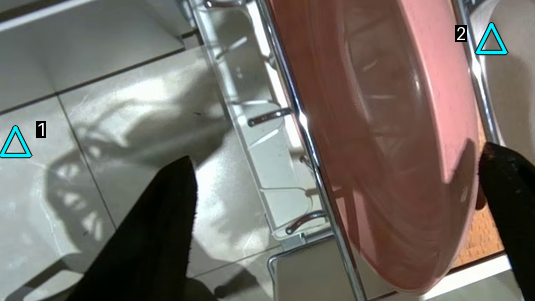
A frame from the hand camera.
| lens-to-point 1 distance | 81.2 centimeters |
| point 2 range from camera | 24.1 centimeters |
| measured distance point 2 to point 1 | 79.9 centimeters |
